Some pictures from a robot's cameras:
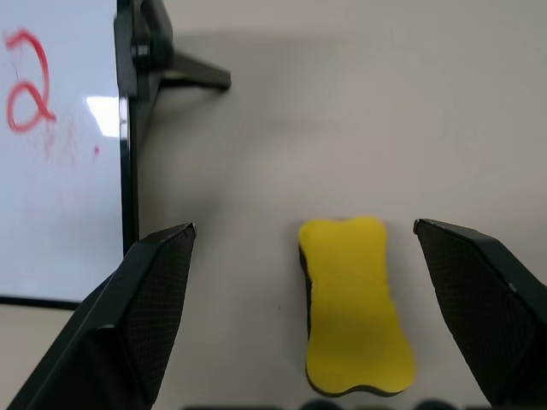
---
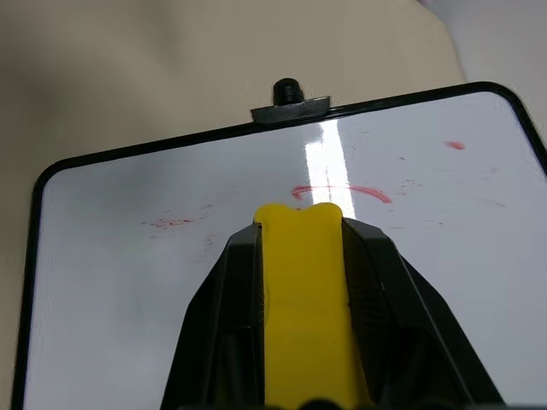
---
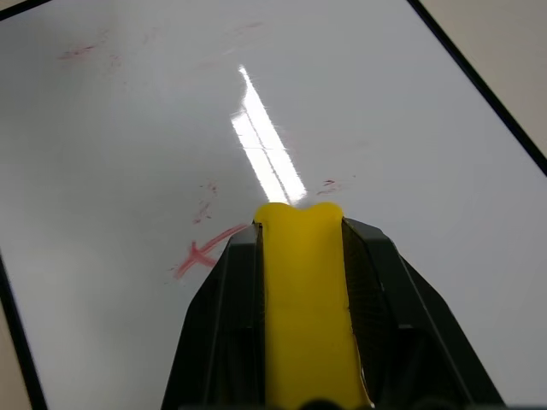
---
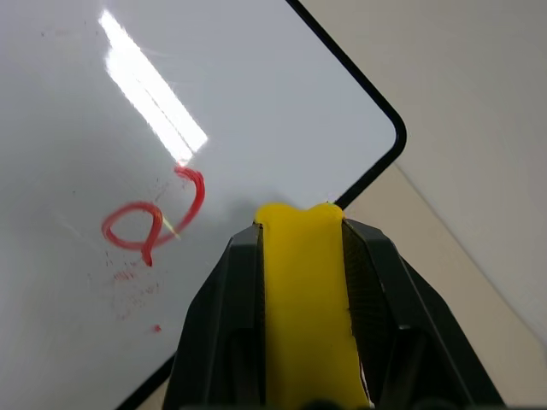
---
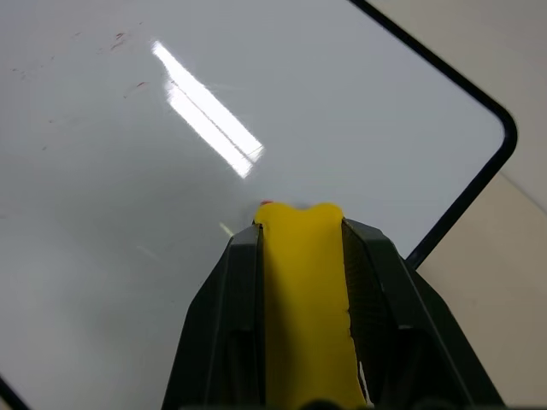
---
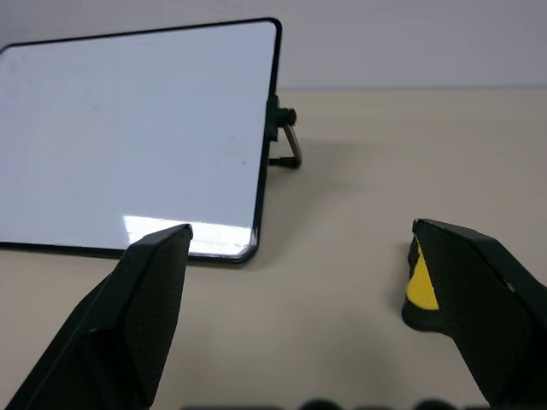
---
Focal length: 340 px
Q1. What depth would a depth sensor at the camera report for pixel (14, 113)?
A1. 27.6 cm.

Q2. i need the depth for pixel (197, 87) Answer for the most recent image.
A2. 25.6 cm.

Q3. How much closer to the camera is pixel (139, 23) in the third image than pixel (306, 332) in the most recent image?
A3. 3.3 cm.

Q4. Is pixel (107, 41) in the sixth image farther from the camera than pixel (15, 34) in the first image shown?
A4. Yes.

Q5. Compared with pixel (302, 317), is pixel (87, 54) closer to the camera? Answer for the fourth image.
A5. No.

